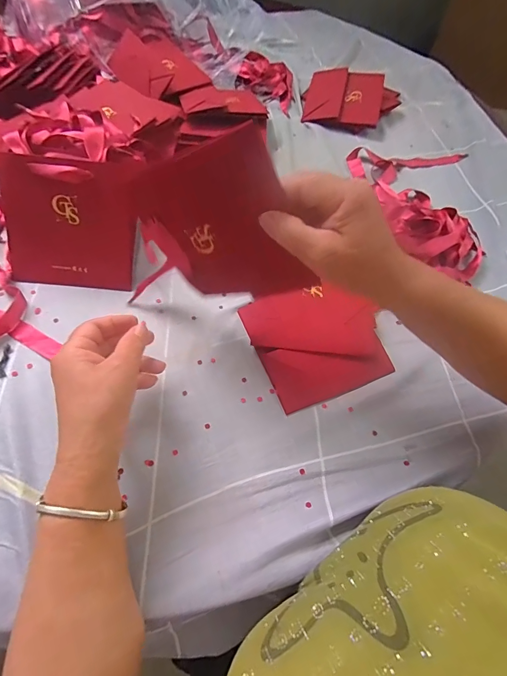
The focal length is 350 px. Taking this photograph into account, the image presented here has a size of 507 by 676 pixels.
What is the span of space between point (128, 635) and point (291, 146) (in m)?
0.68

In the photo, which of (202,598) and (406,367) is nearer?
(202,598)

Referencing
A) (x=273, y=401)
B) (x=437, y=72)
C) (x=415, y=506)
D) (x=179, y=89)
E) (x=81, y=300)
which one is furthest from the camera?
(x=437, y=72)

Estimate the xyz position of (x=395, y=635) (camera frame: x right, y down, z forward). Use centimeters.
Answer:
(8.5, 17.7, 20.5)

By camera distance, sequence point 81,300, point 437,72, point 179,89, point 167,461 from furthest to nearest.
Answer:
point 437,72
point 179,89
point 81,300
point 167,461

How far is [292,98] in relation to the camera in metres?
0.70

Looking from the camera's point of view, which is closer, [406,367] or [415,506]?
[415,506]

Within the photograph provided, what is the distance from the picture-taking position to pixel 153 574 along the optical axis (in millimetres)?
279

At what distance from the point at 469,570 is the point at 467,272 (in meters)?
0.39

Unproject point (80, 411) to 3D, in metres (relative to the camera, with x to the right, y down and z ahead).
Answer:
(-0.121, 0.052, 0.243)

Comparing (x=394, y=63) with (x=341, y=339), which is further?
(x=394, y=63)

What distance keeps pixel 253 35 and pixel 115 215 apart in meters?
0.61

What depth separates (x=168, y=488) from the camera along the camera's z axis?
0.32 m

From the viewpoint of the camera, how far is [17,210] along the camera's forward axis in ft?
1.27

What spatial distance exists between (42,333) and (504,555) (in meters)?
0.44

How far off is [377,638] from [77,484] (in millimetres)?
211

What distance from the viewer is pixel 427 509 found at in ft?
0.83

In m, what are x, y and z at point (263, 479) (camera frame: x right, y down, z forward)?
(0.009, 0.132, 0.322)

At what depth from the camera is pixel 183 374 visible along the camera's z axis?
37.2 cm

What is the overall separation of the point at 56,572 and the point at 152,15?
0.93 meters

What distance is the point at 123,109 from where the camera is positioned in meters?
0.54

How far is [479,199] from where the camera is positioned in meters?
0.58

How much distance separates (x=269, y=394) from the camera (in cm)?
36.8
